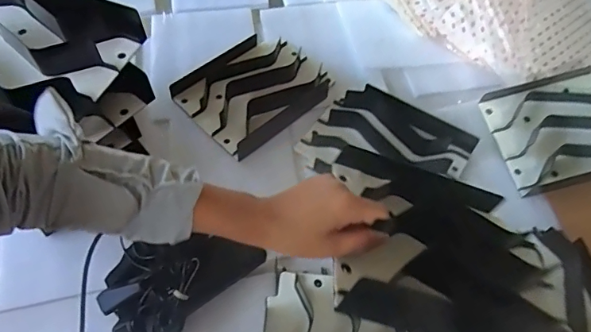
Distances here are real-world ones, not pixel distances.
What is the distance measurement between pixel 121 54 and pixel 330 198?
37.6cm

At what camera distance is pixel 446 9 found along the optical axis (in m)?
0.88

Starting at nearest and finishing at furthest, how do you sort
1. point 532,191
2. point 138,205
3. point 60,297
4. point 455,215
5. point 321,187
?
point 138,205, point 321,187, point 455,215, point 60,297, point 532,191

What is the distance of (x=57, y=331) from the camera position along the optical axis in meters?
0.62

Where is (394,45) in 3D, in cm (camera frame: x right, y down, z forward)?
(19.3, -23.5, 90.4)

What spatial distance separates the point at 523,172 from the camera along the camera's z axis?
76.6 cm

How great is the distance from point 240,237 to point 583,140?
63.3 centimetres

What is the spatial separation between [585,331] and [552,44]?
0.50 meters

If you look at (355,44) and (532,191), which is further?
(355,44)

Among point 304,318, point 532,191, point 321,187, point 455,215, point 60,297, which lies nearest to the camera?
point 321,187

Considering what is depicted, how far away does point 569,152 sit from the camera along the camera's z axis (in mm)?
748

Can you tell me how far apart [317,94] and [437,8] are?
0.965ft

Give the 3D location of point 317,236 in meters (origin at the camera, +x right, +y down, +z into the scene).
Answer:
(0.019, 0.061, 0.401)

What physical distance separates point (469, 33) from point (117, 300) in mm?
752

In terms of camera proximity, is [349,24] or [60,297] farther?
[349,24]

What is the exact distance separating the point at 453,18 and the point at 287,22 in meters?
0.32

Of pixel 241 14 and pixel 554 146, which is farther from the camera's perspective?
pixel 241 14

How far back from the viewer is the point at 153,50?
0.94 meters

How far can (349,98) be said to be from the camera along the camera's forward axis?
2.699ft

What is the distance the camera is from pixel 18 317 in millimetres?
628

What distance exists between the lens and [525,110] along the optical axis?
79.8 centimetres

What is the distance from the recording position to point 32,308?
635 millimetres

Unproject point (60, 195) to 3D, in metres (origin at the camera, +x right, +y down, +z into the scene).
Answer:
(-0.173, 0.022, 0.342)
